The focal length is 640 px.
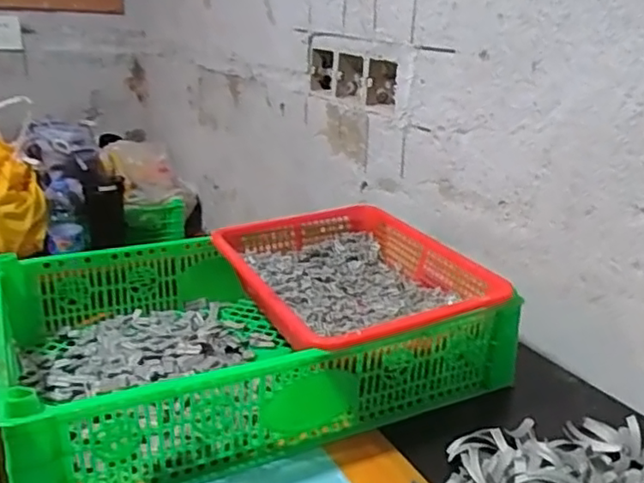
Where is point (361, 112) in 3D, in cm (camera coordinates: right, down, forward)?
(6.1, -19.9, 97.6)

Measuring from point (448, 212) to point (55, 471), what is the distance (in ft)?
1.828

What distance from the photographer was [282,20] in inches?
47.06

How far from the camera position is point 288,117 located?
3.894 feet

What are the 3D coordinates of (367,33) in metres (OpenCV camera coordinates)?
(0.068, -0.310, 0.936)

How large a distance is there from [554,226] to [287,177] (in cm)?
63.2

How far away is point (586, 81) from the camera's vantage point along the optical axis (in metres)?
0.627

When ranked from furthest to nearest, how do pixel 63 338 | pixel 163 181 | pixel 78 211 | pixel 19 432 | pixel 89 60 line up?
pixel 89 60 → pixel 163 181 → pixel 78 211 → pixel 63 338 → pixel 19 432

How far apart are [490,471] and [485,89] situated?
433 mm

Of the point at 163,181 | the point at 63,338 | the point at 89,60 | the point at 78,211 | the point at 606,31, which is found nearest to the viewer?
the point at 606,31

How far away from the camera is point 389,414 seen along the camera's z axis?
60.9cm

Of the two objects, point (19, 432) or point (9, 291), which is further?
point (9, 291)

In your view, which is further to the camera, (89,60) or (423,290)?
(89,60)

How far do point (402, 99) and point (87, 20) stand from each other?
126.8 cm

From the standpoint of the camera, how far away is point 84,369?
617mm

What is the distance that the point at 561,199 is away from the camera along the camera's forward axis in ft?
2.229

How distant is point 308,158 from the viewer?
1.142 m

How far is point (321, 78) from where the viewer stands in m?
1.093

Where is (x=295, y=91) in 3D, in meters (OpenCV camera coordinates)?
(-0.048, -0.272, 1.152)

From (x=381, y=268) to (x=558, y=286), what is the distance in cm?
21.0

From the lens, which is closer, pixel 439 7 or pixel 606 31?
pixel 606 31

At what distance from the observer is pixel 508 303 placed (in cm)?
62.3

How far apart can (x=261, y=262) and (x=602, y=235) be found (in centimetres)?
37.9
